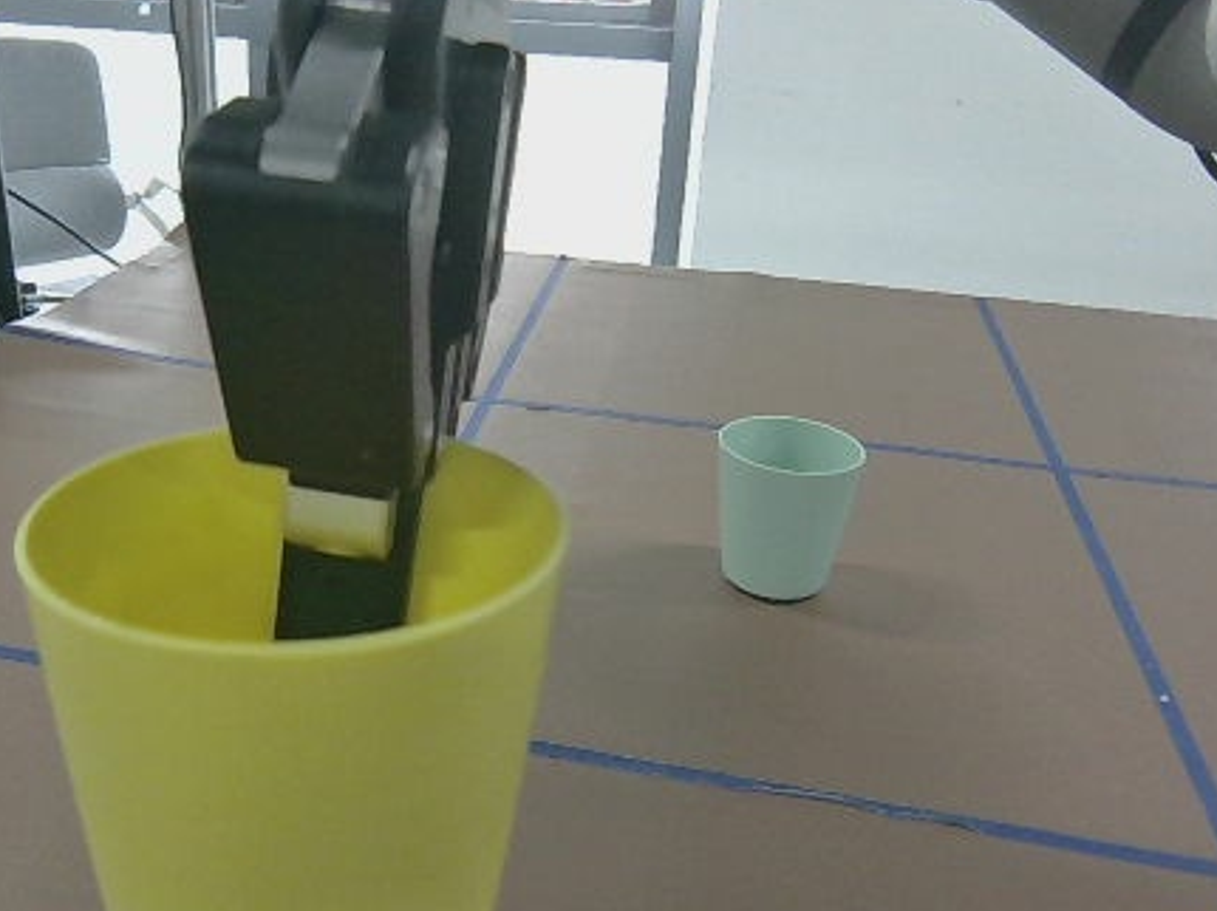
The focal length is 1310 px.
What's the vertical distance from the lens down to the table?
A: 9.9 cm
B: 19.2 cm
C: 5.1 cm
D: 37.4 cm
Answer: D
